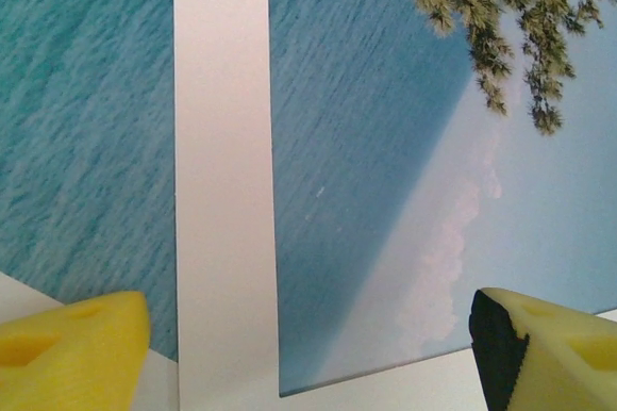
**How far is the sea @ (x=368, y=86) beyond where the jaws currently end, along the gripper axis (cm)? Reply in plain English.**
Along where the gripper points, the separation between its tips and the sea @ (x=368, y=86) is 5.6 cm.

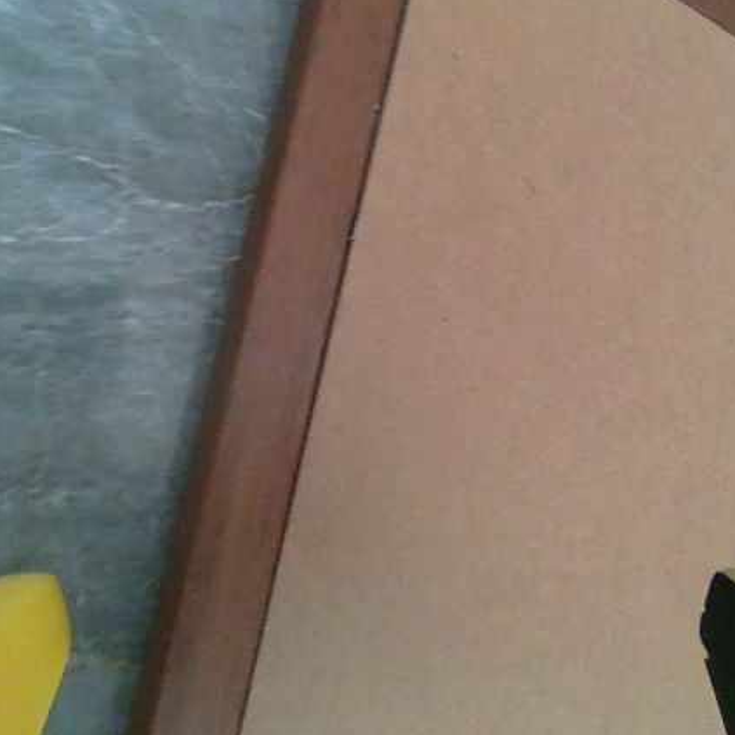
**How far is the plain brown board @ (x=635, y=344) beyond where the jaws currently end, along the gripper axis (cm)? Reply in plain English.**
Along where the gripper points, the separation between its tips and the plain brown board @ (x=635, y=344) is 9.0 cm.

